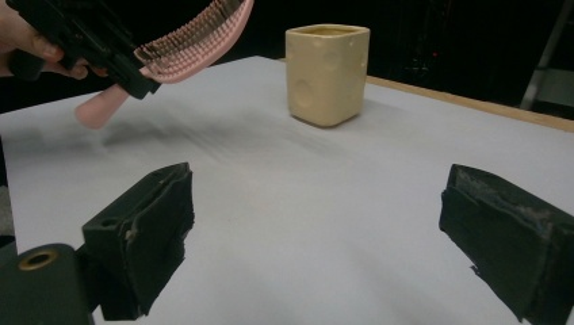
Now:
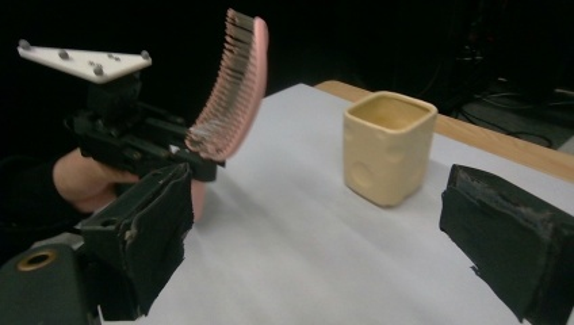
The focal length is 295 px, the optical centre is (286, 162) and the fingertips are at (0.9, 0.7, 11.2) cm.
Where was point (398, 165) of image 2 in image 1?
[335, 74]
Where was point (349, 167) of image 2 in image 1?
[292, 90]
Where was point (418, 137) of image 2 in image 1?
[352, 48]
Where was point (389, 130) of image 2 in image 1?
[324, 36]
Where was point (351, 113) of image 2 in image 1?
[292, 31]
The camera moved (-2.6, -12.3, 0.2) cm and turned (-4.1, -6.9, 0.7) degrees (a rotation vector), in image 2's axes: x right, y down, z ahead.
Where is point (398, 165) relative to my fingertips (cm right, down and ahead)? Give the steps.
Match in image 1: (335, 74)
Lens distortion: small
Without the rotation = (335, 74) rotated by (4.1, 6.9, -0.7) degrees = (373, 47)
Disparity in y = 47 − 165 = -118 px
Pixels from centre = 47 − 162 = -115 px
Depth = (focal length × move down − pixels from centre × move ahead) ÷ disparity = (295 × (-12.3) − (-115) × 0.2) ÷ (-118) = (-3628.5 − (-23)) ÷ (-118) = -3605.5 ÷ (-118) = 30.6 cm
Right of the camera = (x − centre x) × depth ÷ focal length = (398 − 286) × 30.6 ÷ 295 = 11.6 cm
Down from the camera = (y − centre y) × depth ÷ focal length = (165 − 162) × 30.6 ÷ 295 = 0.3 cm
From the fingertips = (right, down, depth) − fingertips = (11.6, 0.3, 30.6) − (0.9, 0.7, 11.2) = (10.7, -0.4, 19.4) cm
Is that point where the fingertips would close? no
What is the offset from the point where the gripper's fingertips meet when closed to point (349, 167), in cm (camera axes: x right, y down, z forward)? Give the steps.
Match in image 1: (292, 90)
Lens distortion: small
Without the rotation = (292, 90) rotated by (4.1, 6.9, -0.7) degrees = (327, 66)
Disparity in y = 66 − 167 = -101 px
Pixels from centre = 66 − 162 = -96 px
Depth = (focal length × move down − pixels from centre × move ahead) ÷ disparity = (295 × (-12.3) − (-96) × 0.2) ÷ (-101) = (-3628.5 − (-19.2)) ÷ (-101) = -3609.3 ÷ (-101) = 35.7 cm
Right of the camera = (x − centre x) × depth ÷ focal length = (349 − 286) × 35.7 ÷ 295 = 7.6 cm
Down from the camera = (y − centre y) × depth ÷ focal length = (167 − 162) × 35.7 ÷ 295 = 0.6 cm
From the fingertips = (right, down, depth) − fingertips = (7.6, 0.6, 35.7) − (0.9, 0.7, 11.2) = (6.7, -0.1, 24.5) cm
Is that point where the fingertips would close? no
